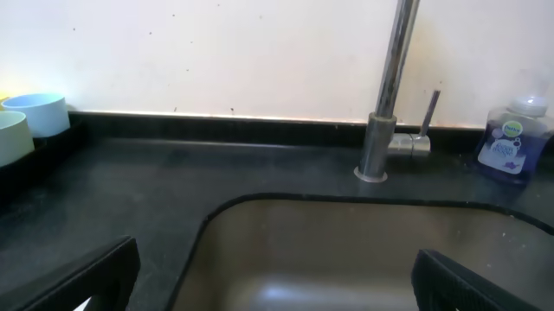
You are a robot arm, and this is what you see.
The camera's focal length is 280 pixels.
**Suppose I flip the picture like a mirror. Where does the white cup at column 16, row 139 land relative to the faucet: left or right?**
right

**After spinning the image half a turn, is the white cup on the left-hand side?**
no

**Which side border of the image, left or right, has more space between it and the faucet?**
left

